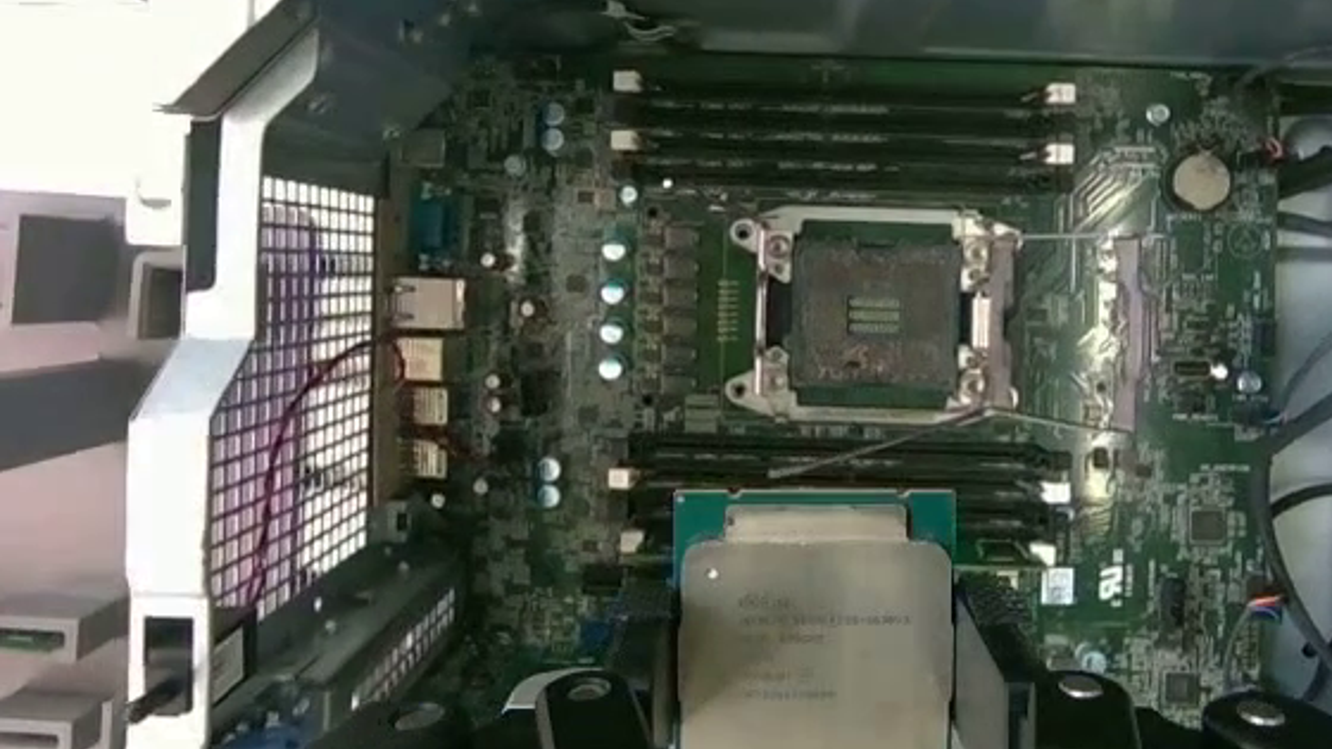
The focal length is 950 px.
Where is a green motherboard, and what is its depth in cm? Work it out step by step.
Location: (981, 281)
Edge pixels: (448, 381), (1264, 389)
Size in the image = sqrt((1264 - 448)^2 + (389 - 381)^2) = 816 px
Actual size ≈ 28.9 cm
Depth = focal length * actual size / size in the image = 950 * 28.9 / 816 = 33.6 cm
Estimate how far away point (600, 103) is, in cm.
33.8
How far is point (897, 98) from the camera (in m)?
0.335
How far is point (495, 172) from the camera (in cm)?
33.9
